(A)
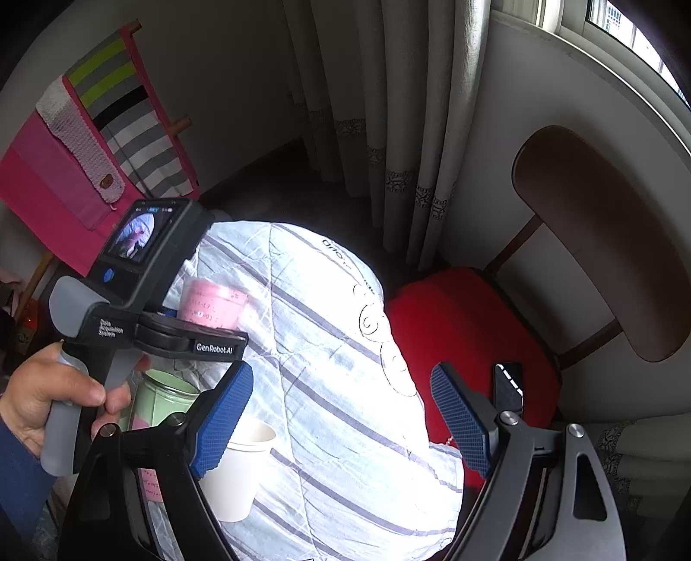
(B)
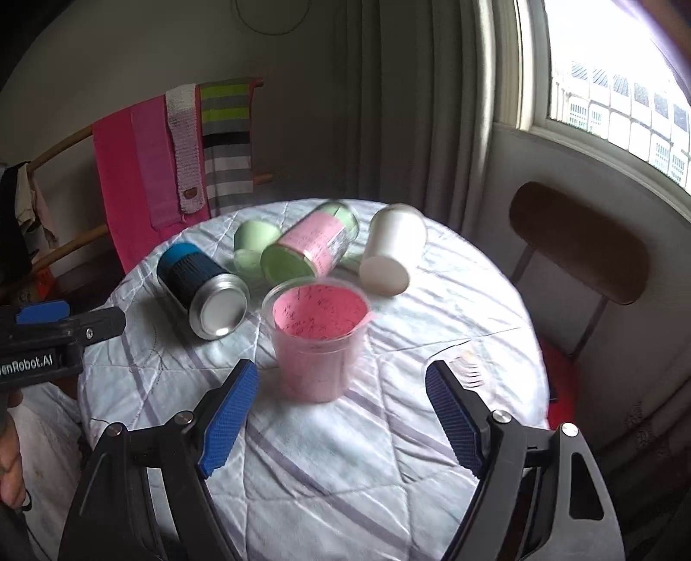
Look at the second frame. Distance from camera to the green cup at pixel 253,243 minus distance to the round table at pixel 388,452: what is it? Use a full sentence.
Relative to the camera, the green cup at pixel 253,243 is deeper than the round table at pixel 388,452 by 13.8 cm.
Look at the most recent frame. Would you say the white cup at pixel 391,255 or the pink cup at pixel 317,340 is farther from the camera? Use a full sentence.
Between the white cup at pixel 391,255 and the pink cup at pixel 317,340, the greater distance from the camera belongs to the white cup.
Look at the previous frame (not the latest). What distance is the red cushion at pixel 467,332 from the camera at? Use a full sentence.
The z-distance from the camera to the red cushion at pixel 467,332 is 50.5 cm.
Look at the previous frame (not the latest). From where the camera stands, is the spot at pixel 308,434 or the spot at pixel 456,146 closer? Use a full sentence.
Comparing the spot at pixel 308,434 and the spot at pixel 456,146, the smaller distance from the camera belongs to the spot at pixel 308,434.
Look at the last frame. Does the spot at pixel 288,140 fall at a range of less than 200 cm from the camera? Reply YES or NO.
YES
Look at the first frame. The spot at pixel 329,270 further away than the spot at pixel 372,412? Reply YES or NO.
YES
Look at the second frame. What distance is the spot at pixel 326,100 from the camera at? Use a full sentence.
The z-distance from the camera to the spot at pixel 326,100 is 121.8 cm.
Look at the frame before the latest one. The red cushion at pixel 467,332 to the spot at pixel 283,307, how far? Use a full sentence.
Taking depth into account, the red cushion at pixel 467,332 and the spot at pixel 283,307 are 40.5 cm apart.
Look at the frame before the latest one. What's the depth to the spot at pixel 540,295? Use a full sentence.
The picture puts the spot at pixel 540,295 at a depth of 53.3 cm.
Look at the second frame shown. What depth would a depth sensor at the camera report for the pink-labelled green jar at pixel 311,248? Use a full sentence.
Seen from the camera, the pink-labelled green jar at pixel 311,248 lies at a depth of 25.8 cm.
